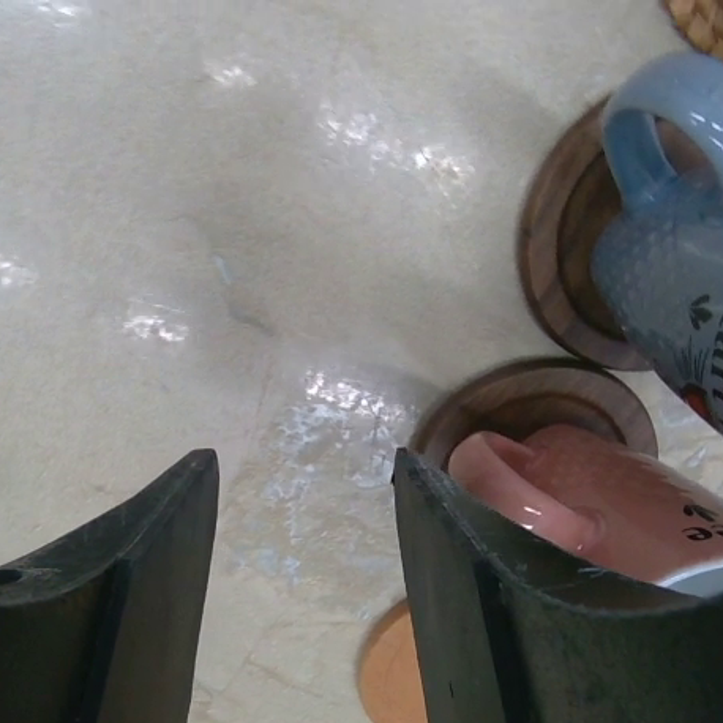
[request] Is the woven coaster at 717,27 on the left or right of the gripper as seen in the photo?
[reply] right
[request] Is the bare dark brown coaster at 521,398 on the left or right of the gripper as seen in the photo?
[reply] right
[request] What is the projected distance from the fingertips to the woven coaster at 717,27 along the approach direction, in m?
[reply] 0.104 m
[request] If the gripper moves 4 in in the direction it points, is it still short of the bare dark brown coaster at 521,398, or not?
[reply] nope
